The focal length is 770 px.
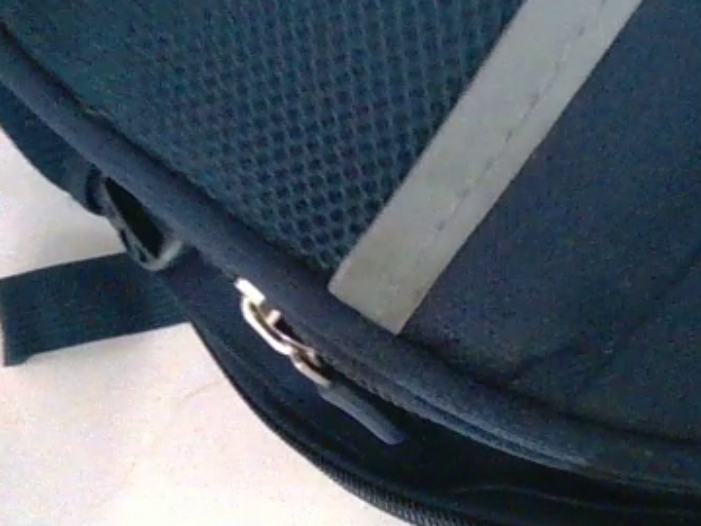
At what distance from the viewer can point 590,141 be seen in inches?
3.09

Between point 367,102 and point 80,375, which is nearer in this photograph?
point 367,102

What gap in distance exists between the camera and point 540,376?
0.082 m

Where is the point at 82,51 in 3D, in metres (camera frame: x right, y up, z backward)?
(-0.034, 0.027, -0.099)

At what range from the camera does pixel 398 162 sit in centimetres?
8.5

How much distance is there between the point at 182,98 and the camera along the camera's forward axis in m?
0.093

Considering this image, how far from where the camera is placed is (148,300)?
0.226 metres

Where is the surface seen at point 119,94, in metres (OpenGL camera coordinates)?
(-0.029, 0.021, -0.097)

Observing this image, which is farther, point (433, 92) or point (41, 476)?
point (41, 476)

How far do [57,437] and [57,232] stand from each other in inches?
2.65

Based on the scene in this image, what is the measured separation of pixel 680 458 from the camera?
76mm

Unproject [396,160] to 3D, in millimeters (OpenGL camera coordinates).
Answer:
(5, 11, -85)

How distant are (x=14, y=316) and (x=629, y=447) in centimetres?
22.4

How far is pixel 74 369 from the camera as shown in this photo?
9.67 inches

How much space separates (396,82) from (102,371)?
0.598ft

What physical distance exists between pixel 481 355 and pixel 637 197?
0.90 inches

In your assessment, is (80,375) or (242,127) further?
(80,375)

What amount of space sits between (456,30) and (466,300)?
2.9 cm

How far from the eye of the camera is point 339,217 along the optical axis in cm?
8.7

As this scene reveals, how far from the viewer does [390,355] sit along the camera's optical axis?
0.084m

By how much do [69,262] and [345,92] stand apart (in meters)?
0.178
